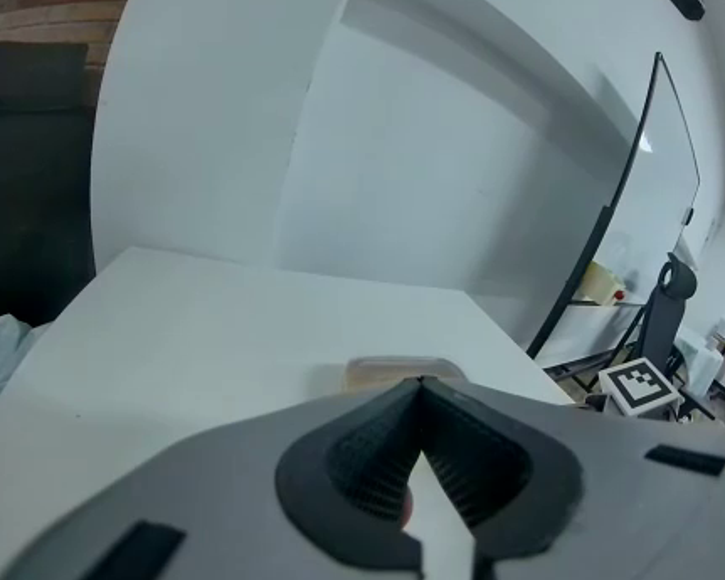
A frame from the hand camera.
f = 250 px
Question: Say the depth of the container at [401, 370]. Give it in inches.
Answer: Around 11.8 inches

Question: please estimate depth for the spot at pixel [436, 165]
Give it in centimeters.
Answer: Around 64.8 centimeters

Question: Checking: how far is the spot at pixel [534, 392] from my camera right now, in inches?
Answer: Around 14.4 inches

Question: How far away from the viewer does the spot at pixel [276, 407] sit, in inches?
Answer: Around 10.6 inches

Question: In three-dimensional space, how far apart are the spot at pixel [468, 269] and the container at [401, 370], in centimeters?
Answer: Around 69.0 centimeters

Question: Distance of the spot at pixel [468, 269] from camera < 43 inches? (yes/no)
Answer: Yes

